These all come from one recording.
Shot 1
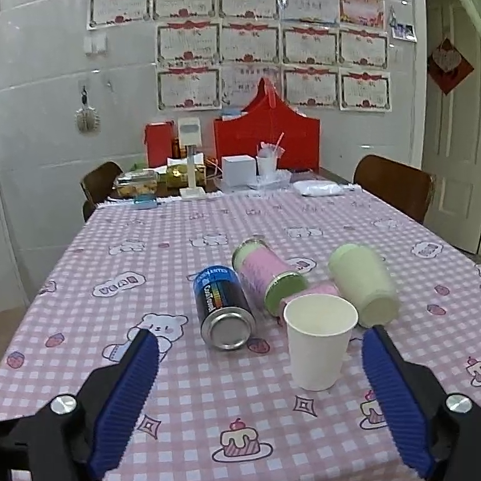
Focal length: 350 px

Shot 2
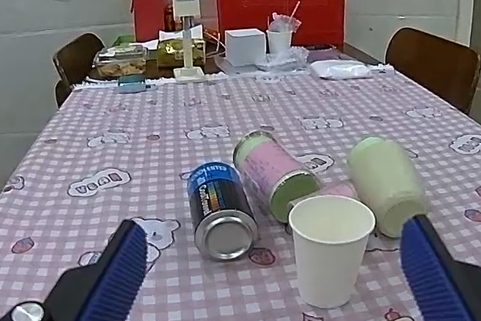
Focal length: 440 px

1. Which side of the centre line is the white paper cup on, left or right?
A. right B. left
A
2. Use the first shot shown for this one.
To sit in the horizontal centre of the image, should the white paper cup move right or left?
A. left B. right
A
